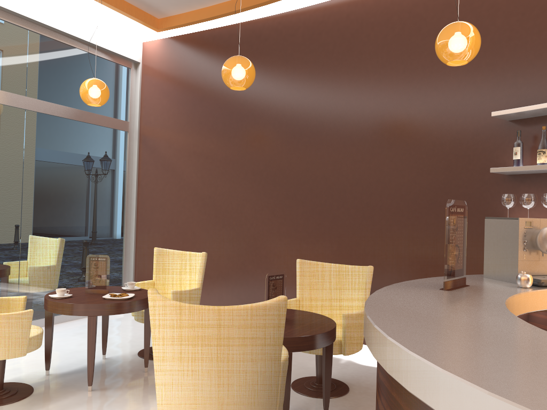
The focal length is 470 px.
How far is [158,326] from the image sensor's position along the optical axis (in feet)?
7.63

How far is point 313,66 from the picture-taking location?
5357mm

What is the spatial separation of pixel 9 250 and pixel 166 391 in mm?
3736

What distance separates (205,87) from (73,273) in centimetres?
290

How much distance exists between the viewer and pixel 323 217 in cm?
521

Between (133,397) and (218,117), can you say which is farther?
(218,117)

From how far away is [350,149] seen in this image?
5038 mm

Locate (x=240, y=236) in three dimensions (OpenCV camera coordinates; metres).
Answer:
(-0.41, 0.39, 5.85)

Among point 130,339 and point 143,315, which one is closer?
point 143,315

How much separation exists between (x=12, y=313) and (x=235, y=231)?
2955mm

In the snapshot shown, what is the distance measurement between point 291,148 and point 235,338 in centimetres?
354

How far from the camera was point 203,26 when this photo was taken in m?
6.33

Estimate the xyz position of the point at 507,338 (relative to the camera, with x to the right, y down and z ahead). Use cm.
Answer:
(65, 37, 131)

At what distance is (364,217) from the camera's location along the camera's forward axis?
491 cm

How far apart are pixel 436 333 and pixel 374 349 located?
189 mm

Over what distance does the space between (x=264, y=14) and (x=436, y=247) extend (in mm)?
3520

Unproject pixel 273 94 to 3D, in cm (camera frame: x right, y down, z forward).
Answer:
(0, -132, 566)

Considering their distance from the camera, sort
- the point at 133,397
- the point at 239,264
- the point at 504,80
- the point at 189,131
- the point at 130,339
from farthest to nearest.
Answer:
1. the point at 189,131
2. the point at 239,264
3. the point at 130,339
4. the point at 504,80
5. the point at 133,397

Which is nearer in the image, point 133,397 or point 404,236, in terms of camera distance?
point 133,397

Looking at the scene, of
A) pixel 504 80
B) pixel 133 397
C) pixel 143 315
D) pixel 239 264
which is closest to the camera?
pixel 133 397

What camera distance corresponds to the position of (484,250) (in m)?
2.66

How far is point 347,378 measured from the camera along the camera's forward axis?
4125 millimetres

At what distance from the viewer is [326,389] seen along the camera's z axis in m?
3.33
